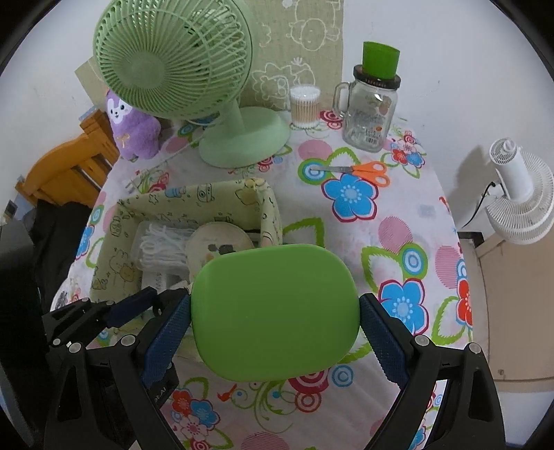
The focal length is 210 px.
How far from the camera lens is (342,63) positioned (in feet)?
0.963

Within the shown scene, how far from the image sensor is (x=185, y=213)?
226 mm

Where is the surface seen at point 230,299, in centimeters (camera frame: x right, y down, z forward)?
(-2.3, 3.2, 10.4)

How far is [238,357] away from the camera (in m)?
0.096

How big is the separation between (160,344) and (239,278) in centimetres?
5.3

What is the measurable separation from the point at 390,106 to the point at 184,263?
0.350 meters

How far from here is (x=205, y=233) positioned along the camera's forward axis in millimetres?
219

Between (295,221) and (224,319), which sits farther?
(295,221)

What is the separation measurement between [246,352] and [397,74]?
1.677 feet

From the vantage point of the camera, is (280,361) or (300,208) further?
(300,208)

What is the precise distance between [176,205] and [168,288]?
3.84 inches

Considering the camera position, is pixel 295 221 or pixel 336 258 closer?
pixel 336 258

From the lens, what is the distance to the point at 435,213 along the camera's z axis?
26.2 cm

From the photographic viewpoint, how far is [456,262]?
0.224 metres

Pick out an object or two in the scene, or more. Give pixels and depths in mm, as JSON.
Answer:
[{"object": "tablecloth", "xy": [398, 221], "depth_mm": 264}, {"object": "scissors", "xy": [360, 171], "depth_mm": 307}, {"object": "cotton swab jar", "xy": [305, 105], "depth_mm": 319}, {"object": "green desk fan", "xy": [194, 86], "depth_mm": 171}]

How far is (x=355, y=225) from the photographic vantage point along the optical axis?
0.882 feet

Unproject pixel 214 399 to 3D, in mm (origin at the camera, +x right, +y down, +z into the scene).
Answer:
(-72, 193, 192)

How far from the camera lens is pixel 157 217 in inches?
8.98
